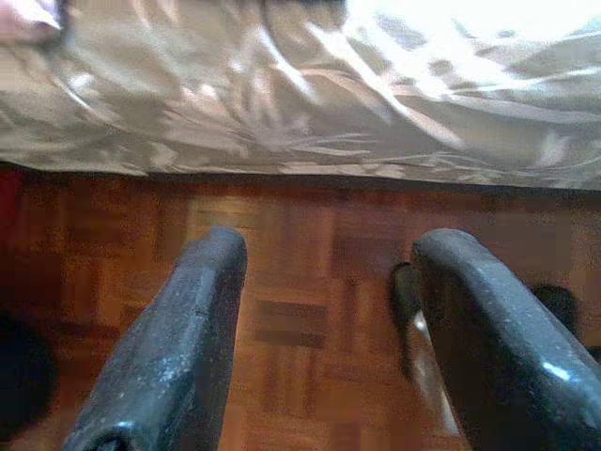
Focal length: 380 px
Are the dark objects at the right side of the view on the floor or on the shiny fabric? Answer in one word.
Floor

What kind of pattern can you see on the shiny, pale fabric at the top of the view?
Leaf-like or floral pattern

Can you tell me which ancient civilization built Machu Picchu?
Machu Picchu was built by the Inca civilization.

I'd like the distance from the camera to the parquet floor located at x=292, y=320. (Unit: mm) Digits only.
678

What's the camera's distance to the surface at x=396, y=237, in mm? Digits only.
667

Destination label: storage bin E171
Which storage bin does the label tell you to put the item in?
Bin E171

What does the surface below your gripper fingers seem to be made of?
Wood

